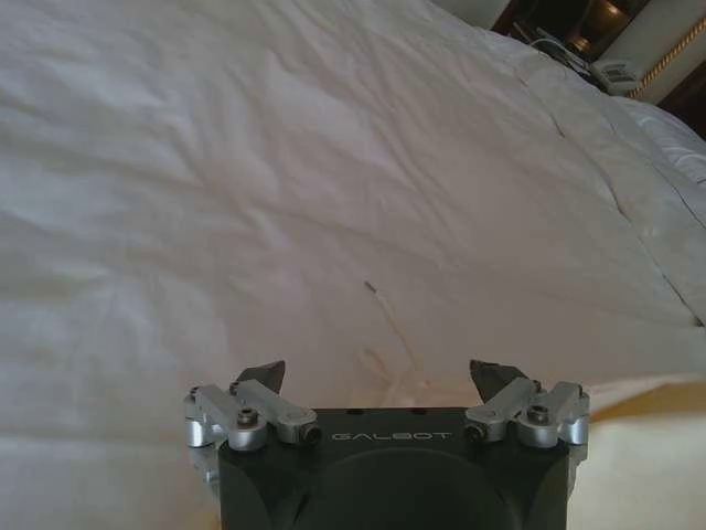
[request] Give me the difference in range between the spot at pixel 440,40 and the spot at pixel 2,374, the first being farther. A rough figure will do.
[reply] 868mm
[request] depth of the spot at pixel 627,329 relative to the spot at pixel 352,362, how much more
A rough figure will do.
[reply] 240mm
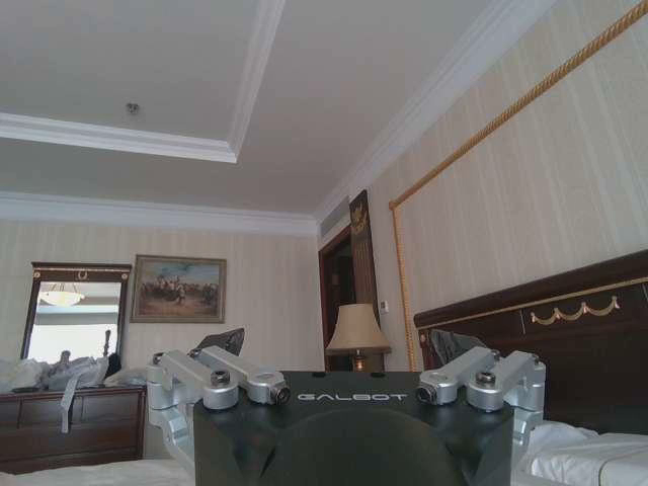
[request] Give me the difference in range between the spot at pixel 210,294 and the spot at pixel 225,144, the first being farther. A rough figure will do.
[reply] 636mm
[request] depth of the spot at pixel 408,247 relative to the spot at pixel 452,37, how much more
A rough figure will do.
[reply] 500mm
